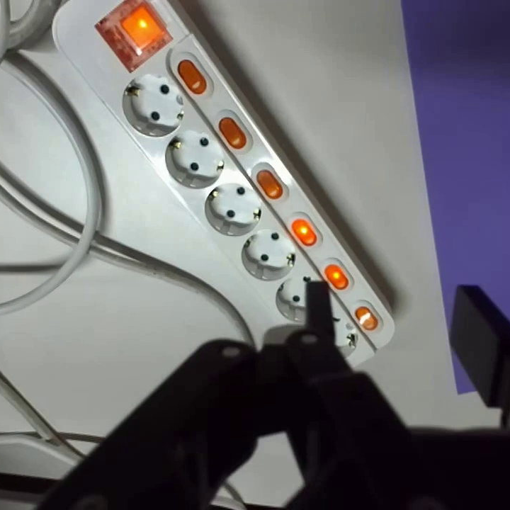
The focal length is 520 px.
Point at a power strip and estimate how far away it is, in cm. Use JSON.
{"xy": [129, 41], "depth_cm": 32.0}
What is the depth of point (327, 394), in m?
0.10
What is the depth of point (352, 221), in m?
0.40
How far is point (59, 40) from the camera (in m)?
0.32
